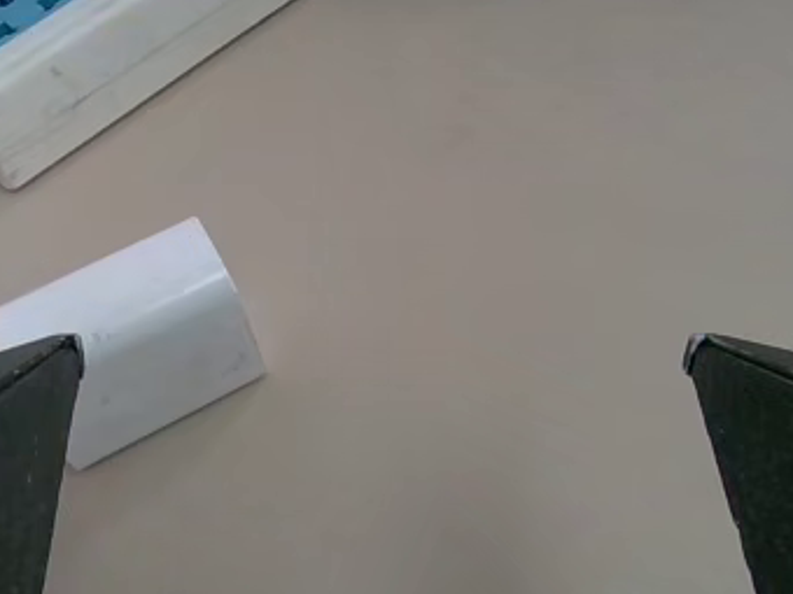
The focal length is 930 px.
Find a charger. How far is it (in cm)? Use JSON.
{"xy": [131, 338], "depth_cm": 17.1}
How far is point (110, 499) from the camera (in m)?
0.192
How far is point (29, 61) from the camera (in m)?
0.244
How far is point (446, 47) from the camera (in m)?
0.259
